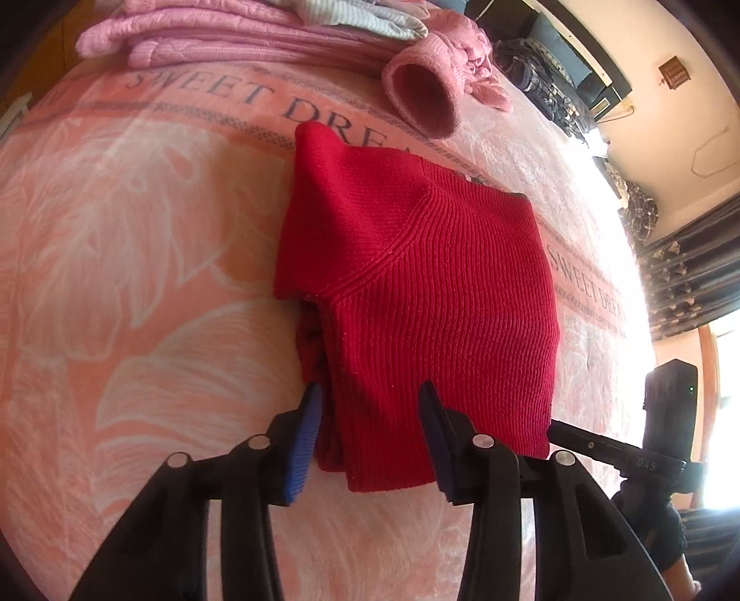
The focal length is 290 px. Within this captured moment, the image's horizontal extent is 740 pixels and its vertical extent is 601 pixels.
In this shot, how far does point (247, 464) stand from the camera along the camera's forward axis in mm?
66

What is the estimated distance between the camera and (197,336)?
140 mm

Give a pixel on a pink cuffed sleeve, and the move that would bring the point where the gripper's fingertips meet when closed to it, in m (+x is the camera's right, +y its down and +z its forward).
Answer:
[423,96], offset (0.063, -0.284, 0.120)

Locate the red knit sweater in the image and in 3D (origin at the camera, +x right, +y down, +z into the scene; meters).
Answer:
(416,287), at (0.027, -0.016, 0.162)

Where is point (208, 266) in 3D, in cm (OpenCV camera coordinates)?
(-9.8, -3.0, 15.2)

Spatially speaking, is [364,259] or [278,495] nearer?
[278,495]

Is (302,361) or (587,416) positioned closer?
(302,361)

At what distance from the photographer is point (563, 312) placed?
0.31 m

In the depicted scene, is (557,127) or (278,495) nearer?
(278,495)

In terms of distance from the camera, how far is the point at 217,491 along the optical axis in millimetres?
62

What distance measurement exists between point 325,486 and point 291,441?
0.09m

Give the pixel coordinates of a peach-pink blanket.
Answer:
(115,241)

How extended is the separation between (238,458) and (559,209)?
58.2cm

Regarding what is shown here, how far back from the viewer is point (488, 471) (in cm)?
6.3

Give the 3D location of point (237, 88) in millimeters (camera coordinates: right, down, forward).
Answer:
(-128, -222, 189)

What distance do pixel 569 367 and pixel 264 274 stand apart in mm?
355

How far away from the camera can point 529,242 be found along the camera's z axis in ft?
0.72

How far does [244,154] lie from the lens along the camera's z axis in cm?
17.9

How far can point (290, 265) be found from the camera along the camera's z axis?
0.499 ft

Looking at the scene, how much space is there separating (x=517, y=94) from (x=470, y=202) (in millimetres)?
867
